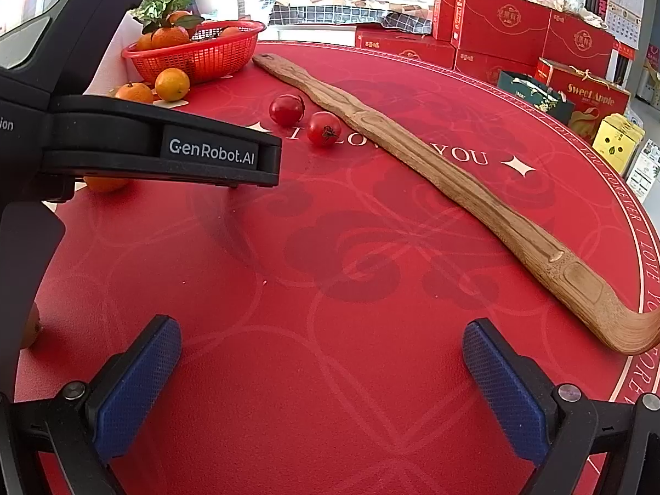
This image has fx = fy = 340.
The red cherry tomato seen at [324, 128] is approximately 0.02 m in width.
From the camera's viewpoint, the farther of the red cherry tomato seen at [324, 128] and the long wooden stick seen at [564, 284] is the red cherry tomato.
Measured in 3D, the distance from the red cherry tomato seen at [324, 128] to the long wooden stick seen at [564, 284] is 0.16 m.
